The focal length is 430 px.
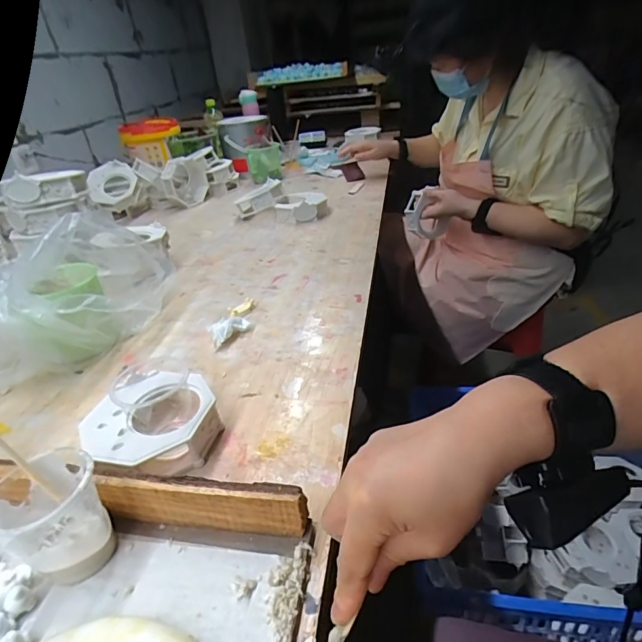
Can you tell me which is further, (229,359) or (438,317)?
(438,317)

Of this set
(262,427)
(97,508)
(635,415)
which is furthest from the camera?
(262,427)

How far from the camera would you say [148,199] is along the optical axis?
1101mm

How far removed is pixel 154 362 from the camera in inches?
20.91

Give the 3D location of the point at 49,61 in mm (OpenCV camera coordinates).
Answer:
(-926, -884, 1466)

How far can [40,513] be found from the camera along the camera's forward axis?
0.298 metres

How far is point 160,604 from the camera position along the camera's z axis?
0.279m

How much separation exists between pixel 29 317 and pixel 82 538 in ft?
0.819

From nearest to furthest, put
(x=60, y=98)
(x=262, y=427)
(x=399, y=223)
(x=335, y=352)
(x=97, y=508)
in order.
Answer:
(x=97, y=508), (x=262, y=427), (x=335, y=352), (x=399, y=223), (x=60, y=98)

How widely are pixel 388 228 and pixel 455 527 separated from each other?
3.354ft

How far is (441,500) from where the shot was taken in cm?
22.4

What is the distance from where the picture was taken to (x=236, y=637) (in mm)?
260

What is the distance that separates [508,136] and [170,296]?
737 mm

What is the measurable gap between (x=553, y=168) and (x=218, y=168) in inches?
31.31

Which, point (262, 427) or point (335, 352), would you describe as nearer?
point (262, 427)

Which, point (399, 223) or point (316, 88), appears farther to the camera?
point (316, 88)

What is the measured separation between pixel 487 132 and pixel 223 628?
99.5 cm

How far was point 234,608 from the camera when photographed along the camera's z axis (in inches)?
10.78

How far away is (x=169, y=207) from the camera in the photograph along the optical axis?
1104 mm

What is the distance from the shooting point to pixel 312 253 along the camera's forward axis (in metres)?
0.776

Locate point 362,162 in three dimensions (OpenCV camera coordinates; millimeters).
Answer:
(114, -434, 1179)

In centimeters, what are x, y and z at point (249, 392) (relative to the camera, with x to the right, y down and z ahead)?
(-7.8, 7.8, 46.5)

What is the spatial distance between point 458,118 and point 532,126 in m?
0.312
